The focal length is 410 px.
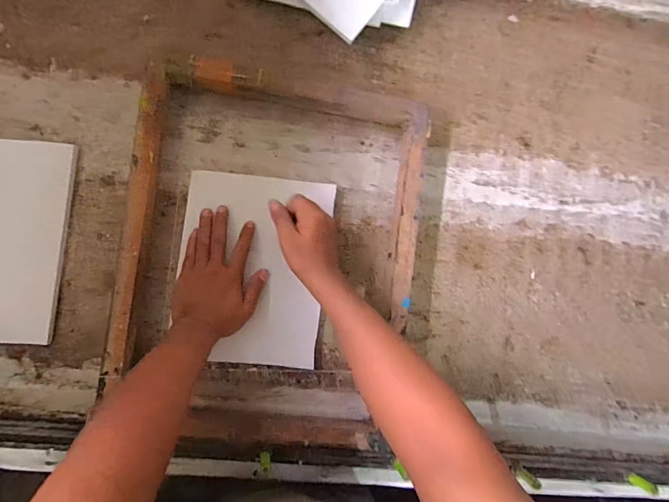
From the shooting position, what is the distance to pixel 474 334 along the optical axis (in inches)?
25.03

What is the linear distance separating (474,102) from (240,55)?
1.216 ft

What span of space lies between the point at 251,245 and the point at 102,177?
0.23 meters

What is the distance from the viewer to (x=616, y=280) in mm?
670

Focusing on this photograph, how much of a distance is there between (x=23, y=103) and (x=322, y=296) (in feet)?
1.59

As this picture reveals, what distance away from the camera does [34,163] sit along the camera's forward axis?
0.53 meters

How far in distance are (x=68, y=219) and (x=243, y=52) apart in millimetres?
340

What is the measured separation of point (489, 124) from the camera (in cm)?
65.8

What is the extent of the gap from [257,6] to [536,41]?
1.465 feet

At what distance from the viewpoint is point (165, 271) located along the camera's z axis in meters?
0.56

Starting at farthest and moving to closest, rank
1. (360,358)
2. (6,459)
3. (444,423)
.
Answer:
(6,459), (360,358), (444,423)

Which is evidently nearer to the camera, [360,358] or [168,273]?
[360,358]

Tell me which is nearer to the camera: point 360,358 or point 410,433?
point 410,433

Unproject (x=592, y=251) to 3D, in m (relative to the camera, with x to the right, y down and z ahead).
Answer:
(0.416, 0.002, 0.667)

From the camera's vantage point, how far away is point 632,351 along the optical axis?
670 mm

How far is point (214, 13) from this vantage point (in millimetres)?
587

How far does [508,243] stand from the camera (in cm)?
65.4

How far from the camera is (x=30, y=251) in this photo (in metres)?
0.53

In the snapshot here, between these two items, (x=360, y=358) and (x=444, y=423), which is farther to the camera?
(x=360, y=358)

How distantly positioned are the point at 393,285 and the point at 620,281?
39.0cm

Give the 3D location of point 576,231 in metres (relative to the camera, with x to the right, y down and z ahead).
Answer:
(0.389, -0.031, 0.665)

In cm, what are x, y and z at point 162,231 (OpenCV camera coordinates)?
(-24.2, -2.7, 56.1)

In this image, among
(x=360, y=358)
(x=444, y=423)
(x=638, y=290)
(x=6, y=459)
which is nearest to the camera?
(x=444, y=423)
